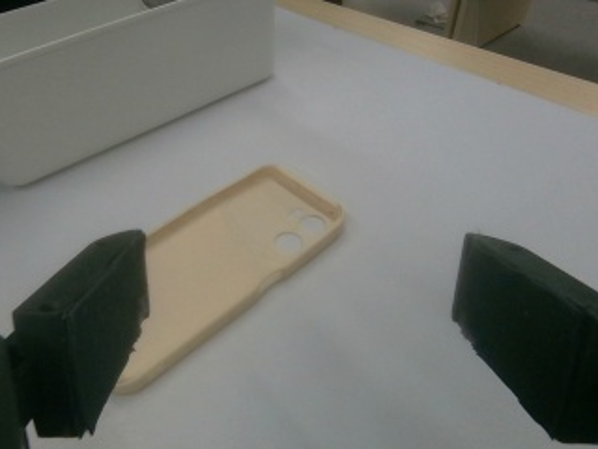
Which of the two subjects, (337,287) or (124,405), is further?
(337,287)

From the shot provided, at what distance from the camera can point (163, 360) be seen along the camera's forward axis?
7.79 inches

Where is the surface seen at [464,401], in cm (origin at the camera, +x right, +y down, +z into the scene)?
(7.4, 7.9, 18.9)

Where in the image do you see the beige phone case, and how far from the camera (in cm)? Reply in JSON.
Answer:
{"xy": [232, 253], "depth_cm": 24.8}

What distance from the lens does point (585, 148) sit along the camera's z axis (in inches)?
11.95

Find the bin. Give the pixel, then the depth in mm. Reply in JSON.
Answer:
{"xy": [99, 75], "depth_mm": 281}

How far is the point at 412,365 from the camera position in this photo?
0.200 m

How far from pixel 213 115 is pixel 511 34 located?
6.586 feet

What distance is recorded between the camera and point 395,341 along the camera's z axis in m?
0.209

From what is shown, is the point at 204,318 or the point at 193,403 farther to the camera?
the point at 204,318

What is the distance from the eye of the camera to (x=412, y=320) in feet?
0.709

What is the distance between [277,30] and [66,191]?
301 millimetres

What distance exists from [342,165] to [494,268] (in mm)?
221

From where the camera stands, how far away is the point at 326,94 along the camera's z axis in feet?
1.211

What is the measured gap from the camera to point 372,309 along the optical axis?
0.221 metres

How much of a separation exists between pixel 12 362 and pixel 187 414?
14.3 centimetres

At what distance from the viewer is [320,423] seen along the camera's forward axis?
18.3 cm

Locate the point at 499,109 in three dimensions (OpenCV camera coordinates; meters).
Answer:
(0.161, -0.093, 0.341)

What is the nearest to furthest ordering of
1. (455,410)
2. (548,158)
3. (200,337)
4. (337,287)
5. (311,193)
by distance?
(455,410)
(200,337)
(337,287)
(311,193)
(548,158)
